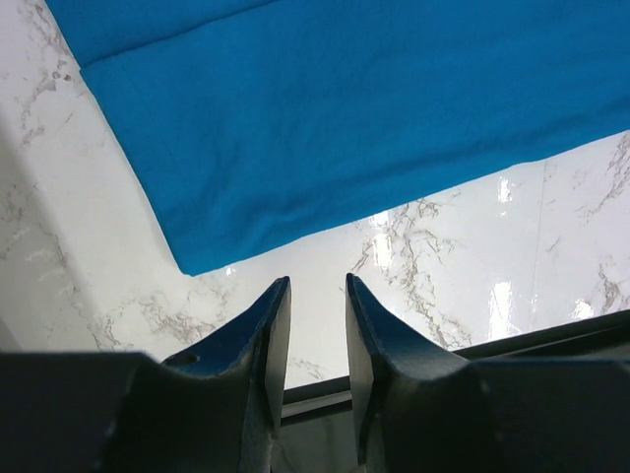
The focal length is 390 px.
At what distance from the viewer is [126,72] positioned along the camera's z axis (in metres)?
0.192

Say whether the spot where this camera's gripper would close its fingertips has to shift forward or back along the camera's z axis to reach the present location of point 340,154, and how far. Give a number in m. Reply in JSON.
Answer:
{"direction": "forward", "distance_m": 0.077}

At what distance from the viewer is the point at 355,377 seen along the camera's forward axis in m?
0.109

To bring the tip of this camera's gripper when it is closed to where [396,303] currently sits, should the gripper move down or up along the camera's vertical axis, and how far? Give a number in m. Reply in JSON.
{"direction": "down", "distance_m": 0.029}

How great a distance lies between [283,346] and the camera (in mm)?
123

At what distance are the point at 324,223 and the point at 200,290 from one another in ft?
0.304

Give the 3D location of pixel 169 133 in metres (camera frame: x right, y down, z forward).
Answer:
(-0.082, -0.057, 0.208)

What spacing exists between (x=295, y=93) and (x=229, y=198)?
0.231 feet

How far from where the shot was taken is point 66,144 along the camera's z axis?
204 millimetres

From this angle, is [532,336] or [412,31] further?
[532,336]

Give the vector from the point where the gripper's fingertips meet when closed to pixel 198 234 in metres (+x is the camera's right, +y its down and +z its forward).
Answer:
(-0.071, -0.021, 0.080)

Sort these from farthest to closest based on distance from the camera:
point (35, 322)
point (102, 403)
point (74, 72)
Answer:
point (35, 322)
point (74, 72)
point (102, 403)

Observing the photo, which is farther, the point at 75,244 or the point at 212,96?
the point at 75,244

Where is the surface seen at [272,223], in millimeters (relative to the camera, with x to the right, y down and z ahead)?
(-30, -9, 236)

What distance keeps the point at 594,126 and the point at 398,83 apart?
0.447 ft

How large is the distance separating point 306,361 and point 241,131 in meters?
0.173

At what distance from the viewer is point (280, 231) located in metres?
0.238

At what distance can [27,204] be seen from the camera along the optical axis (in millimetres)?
213

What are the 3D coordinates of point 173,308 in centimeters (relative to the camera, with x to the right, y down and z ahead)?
(-9.7, 4.7, 25.4)

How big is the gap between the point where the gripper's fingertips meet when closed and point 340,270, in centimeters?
11.4

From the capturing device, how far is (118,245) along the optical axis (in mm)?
231

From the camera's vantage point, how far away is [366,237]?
0.839 ft

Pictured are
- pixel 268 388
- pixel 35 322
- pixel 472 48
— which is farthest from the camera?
pixel 35 322

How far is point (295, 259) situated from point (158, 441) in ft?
0.705

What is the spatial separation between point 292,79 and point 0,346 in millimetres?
249

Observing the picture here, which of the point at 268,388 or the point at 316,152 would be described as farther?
the point at 316,152

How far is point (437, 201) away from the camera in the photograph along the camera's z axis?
253 millimetres
